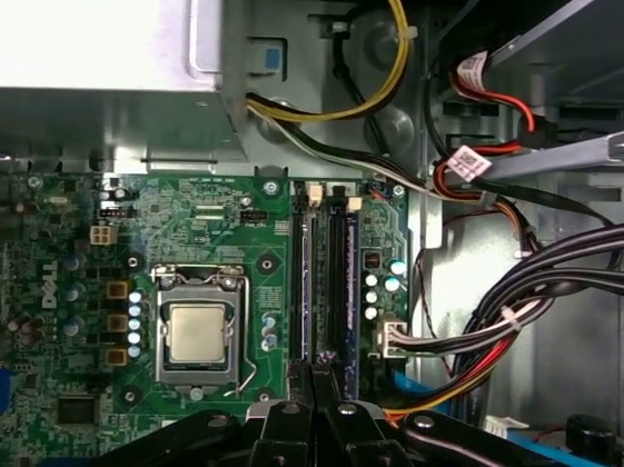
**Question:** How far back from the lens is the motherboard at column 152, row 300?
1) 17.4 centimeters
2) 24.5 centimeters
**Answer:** 2) 24.5 centimeters

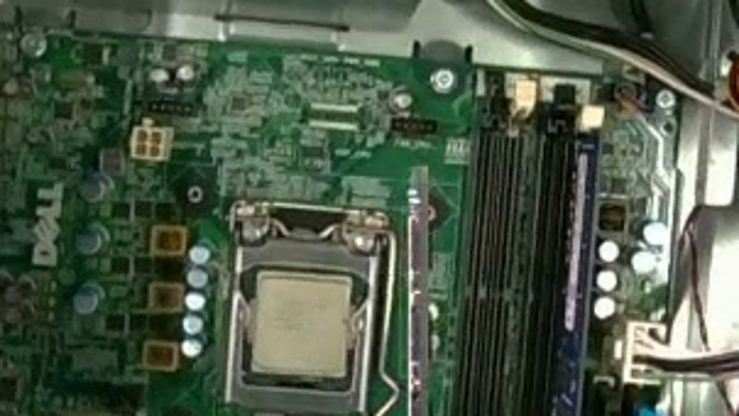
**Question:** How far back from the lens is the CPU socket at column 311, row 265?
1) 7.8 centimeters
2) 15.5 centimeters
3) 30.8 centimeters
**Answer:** 3) 30.8 centimeters

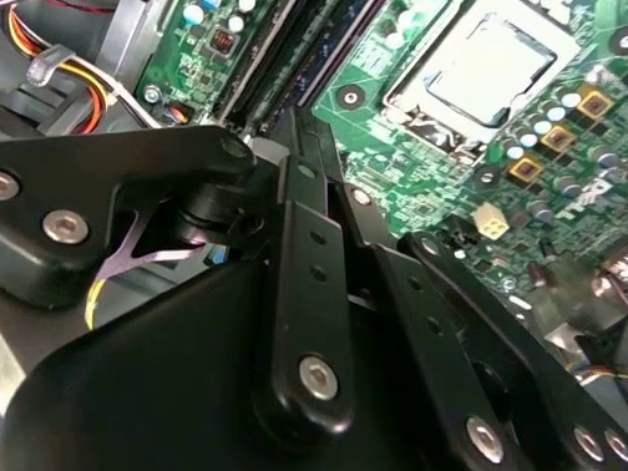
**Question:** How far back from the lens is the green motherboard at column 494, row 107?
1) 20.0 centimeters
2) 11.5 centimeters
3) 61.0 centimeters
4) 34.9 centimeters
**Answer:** 1) 20.0 centimeters

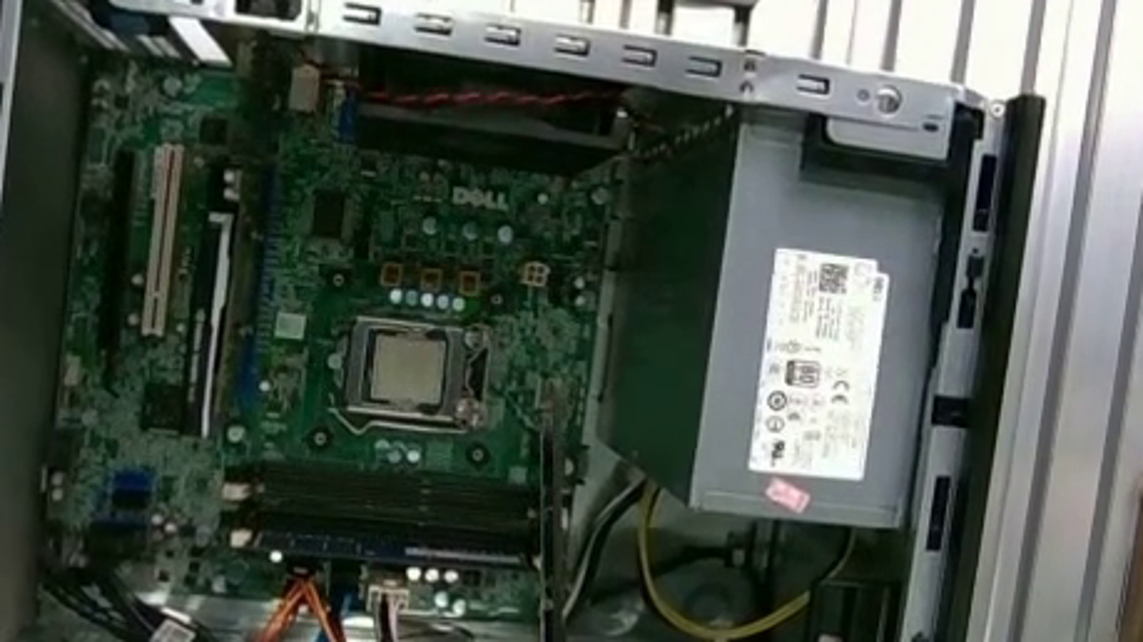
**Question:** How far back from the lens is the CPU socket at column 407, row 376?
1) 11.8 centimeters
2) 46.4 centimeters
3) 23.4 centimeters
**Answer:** 2) 46.4 centimeters

